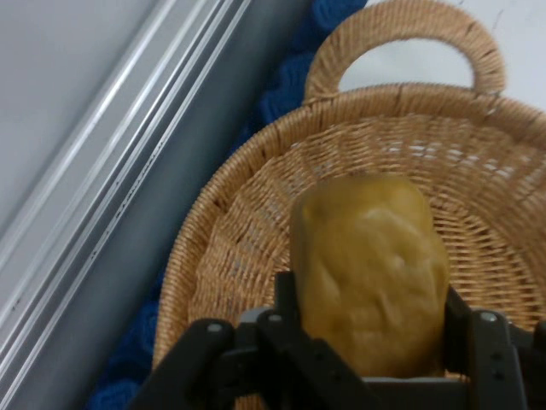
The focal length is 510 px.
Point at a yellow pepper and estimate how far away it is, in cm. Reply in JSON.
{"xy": [368, 256], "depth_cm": 14.2}
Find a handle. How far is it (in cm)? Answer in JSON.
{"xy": [393, 20], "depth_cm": 28.9}
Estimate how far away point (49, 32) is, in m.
0.428
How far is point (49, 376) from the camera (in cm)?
52.1
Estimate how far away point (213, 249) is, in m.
0.306
